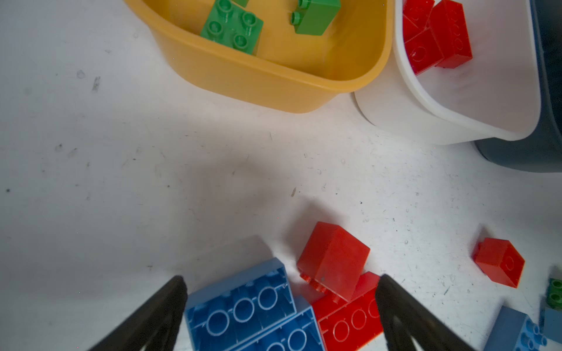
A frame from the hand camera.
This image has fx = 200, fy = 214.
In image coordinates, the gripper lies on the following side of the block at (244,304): right.
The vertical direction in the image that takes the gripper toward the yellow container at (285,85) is up.
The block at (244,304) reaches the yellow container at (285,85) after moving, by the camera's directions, 26 millimeters right, 127 millimeters up and 9 millimeters back.
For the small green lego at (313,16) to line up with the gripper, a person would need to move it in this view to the left.
